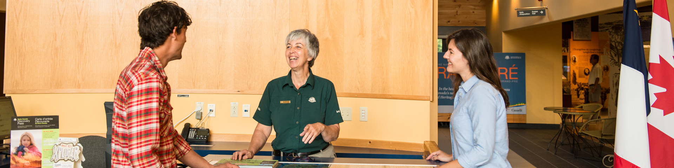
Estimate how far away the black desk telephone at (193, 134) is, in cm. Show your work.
Edge pixels: (180, 134), (209, 133)
Physical span parallel to the image plane ≈ 25.9 cm
Apparent span = √((209 - 180)² + (134 - 133)²) = 29 px
Focal length ≈ 380 px
Depth = focal length · physical span / apparent span = 380 · 25.9 / 29 = 339.4 cm
